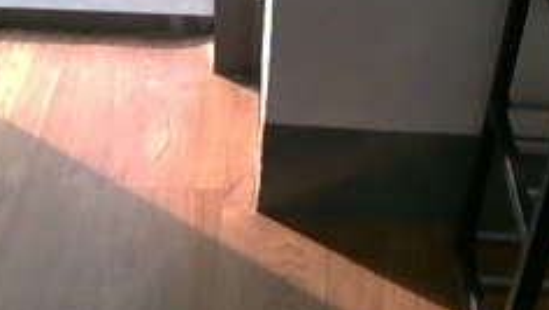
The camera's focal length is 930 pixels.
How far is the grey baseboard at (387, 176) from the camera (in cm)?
78.6
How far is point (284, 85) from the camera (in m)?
0.720
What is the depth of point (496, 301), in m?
0.750
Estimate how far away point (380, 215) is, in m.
0.812
